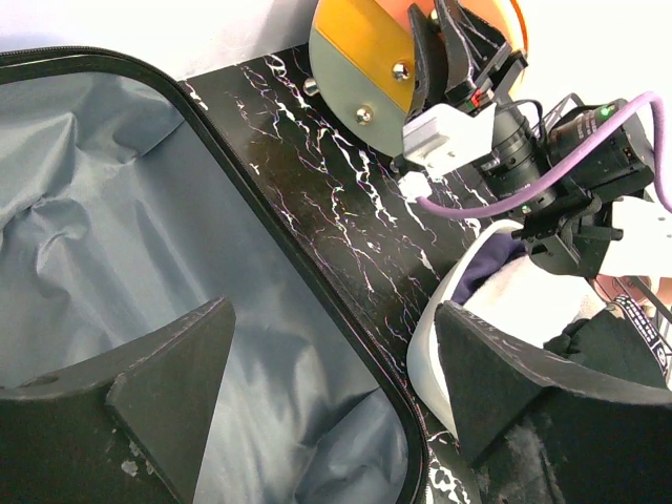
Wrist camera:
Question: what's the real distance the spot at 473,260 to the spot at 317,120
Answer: 26.9 cm

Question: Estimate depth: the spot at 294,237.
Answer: 31.8 cm

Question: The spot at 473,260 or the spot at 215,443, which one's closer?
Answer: The spot at 215,443

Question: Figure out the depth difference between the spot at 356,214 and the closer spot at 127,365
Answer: 42.8 cm

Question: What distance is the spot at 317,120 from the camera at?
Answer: 54.0 cm

